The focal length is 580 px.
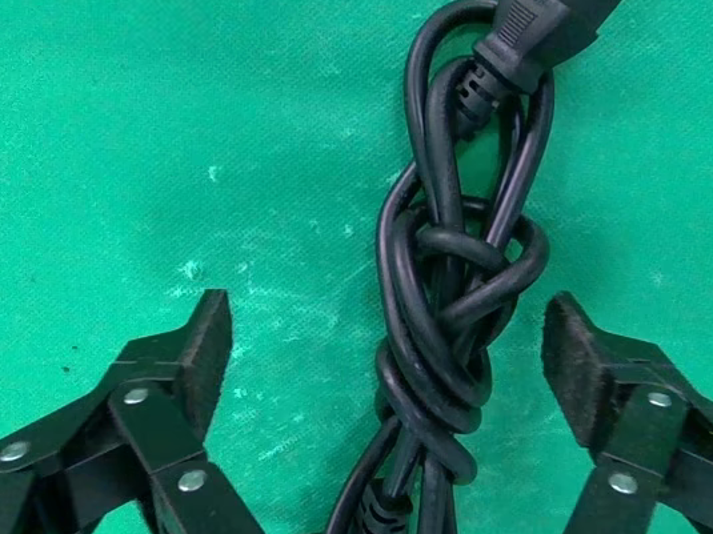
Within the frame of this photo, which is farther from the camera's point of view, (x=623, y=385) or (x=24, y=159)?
(x=24, y=159)

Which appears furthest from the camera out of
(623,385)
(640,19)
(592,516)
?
(640,19)

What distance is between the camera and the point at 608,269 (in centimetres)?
18.0

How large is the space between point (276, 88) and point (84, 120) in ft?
0.195

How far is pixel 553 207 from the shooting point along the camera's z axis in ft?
0.583

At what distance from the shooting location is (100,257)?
0.184 meters

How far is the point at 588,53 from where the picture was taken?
0.170 metres

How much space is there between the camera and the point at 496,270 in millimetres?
150

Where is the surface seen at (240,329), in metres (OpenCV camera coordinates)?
(-0.037, 0.020, 0.186)

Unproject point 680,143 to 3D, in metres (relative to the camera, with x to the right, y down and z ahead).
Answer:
(0.096, -0.037, 0.173)

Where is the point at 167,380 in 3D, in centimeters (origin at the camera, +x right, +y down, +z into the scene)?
(-3.9, 2.4, 11.9)

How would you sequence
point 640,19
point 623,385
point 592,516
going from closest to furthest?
point 592,516, point 623,385, point 640,19

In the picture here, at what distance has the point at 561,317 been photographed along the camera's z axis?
0.151m

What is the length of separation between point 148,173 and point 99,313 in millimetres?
49

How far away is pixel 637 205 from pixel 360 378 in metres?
0.101

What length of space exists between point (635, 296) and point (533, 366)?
3.8 cm

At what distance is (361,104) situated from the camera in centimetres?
17.3

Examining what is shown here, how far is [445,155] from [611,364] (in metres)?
0.066

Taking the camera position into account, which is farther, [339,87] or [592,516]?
[339,87]

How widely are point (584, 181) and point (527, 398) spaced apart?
0.071m

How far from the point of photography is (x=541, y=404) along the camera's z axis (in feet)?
0.617

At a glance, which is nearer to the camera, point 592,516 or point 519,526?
point 592,516

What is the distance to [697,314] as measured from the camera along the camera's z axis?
182 mm
